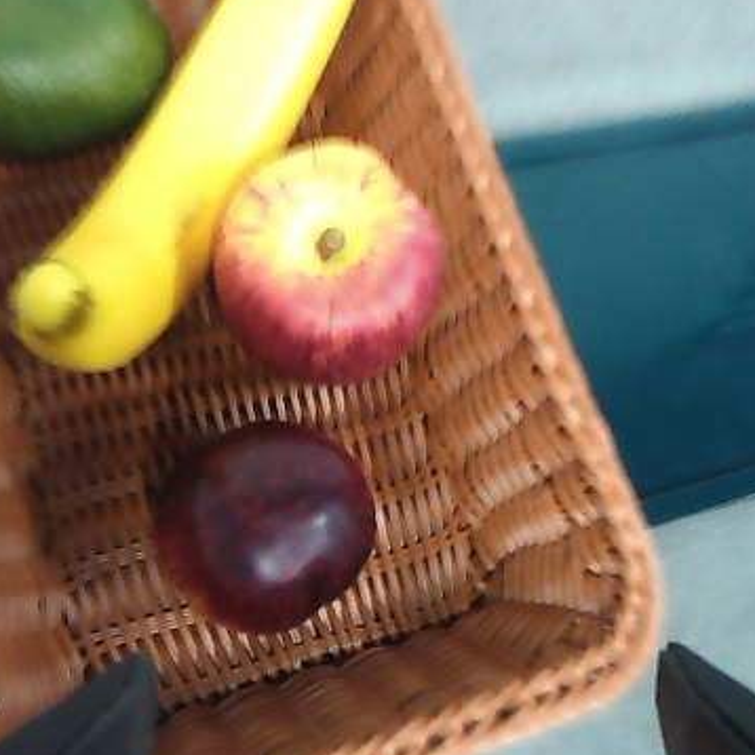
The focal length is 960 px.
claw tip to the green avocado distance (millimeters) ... 250
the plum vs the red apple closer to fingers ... plum
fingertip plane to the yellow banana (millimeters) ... 201
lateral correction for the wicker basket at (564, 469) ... right
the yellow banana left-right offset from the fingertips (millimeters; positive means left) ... 67
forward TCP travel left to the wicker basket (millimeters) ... 162
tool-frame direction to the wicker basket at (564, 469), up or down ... down
